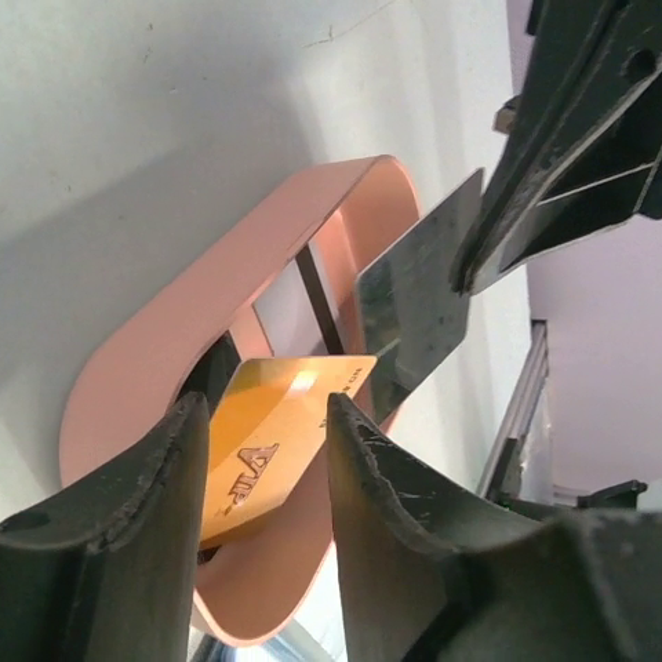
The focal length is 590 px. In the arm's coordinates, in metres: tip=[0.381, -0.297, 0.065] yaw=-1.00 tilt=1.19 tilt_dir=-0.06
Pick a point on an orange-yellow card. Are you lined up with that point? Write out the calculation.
Orange-yellow card: pixel (266, 428)
Where the gripper would land if it went straight down: (118, 389)
Offset right in the image ≈ 0.015 m
Offset up in the image ≈ -0.010 m
Image right, in the arm's axes = (cos(yaw), sin(yaw)) = (cos(-1.00), sin(-1.00)) = (0.540, -0.841)
Image up, in the arm's axes = (-sin(yaw), cos(yaw)) = (0.841, 0.540)
Move = offset right · image right + offset up · image up = 0.015 · (0.540, -0.841) + (-0.010) · (0.841, 0.540) = (0.000, -0.018) m
New position = tip + move = (0.381, -0.297) + (0.000, -0.018) = (0.381, -0.315) m
Length of the move = √(0.000² + (-0.018)²) = 0.018 m
Lined up (within 0.02 m)? 0.018 < 0.02, so yes
